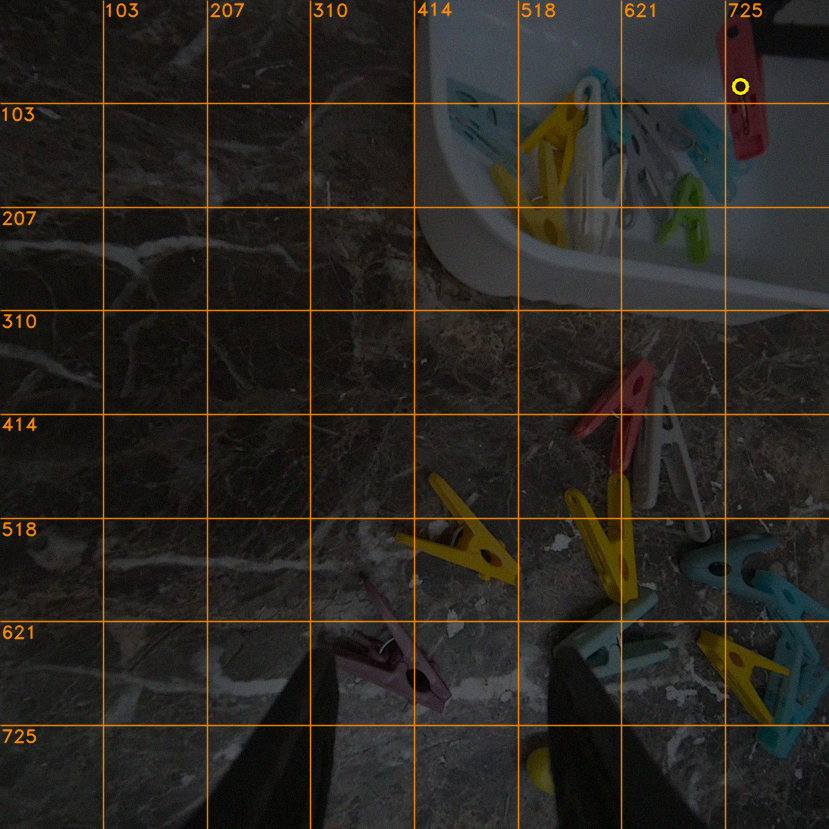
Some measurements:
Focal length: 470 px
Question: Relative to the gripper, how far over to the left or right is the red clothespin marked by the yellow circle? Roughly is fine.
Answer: Right by 5 inches

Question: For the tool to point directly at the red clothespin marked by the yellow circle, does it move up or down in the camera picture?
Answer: Up

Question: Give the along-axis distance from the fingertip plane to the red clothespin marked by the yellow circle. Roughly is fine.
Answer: 7 inches

